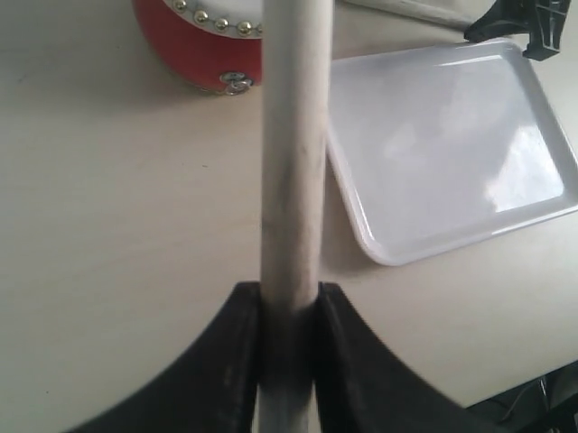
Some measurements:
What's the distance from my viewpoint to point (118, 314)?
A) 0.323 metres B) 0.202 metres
A
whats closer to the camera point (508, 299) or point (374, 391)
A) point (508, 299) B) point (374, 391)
B
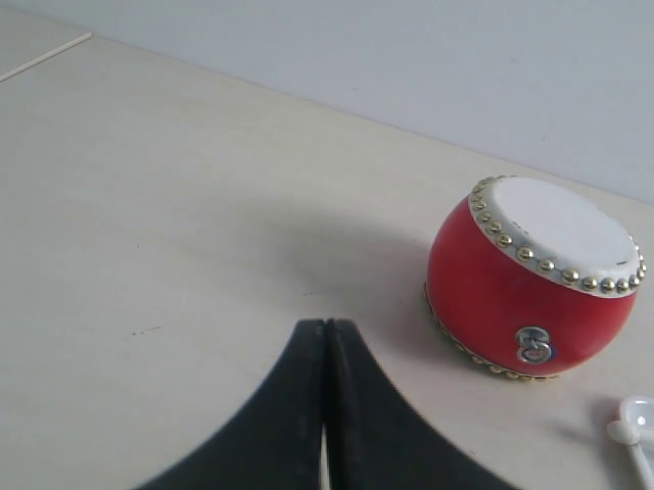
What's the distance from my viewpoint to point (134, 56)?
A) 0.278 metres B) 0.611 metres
B
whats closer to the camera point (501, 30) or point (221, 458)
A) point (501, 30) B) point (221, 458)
B
